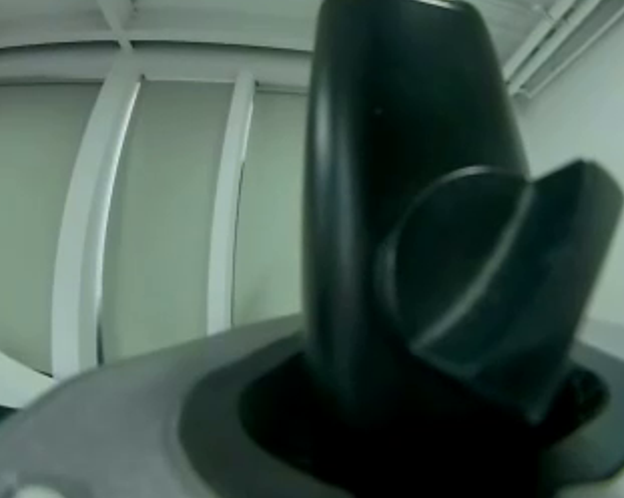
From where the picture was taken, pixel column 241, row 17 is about 166.3 centimetres away.
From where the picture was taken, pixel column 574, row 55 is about 117.1 centimetres away.
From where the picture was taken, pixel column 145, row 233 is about 182.5 centimetres away.
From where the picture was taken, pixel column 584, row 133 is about 129.6 centimetres away.
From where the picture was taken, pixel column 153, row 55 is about 181.7 centimetres away.
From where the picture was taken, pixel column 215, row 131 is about 189.9 centimetres away.
